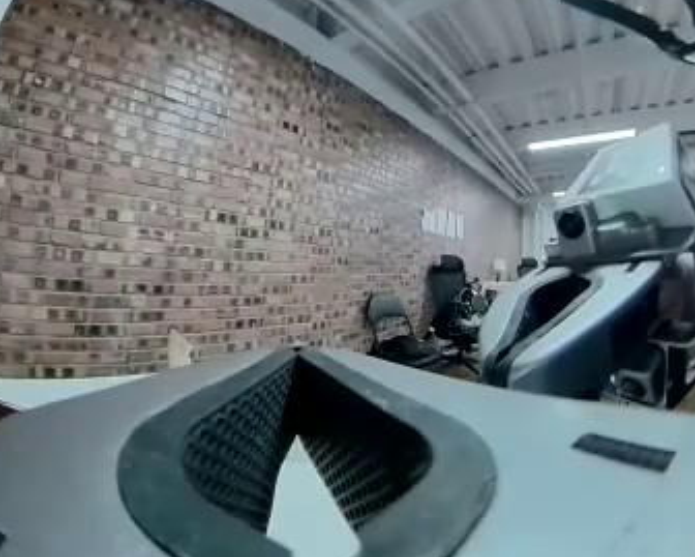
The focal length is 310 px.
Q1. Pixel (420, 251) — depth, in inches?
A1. Its depth is about 119.0 in.

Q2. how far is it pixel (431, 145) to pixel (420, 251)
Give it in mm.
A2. 1129 mm

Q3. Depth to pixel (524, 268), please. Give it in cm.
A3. Somewhere near 559.3 cm.

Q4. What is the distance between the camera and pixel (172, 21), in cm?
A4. I'd estimate 99.2 cm.

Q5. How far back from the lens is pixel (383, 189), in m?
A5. About 2.457 m from the camera.

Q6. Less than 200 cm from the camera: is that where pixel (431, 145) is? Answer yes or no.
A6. no

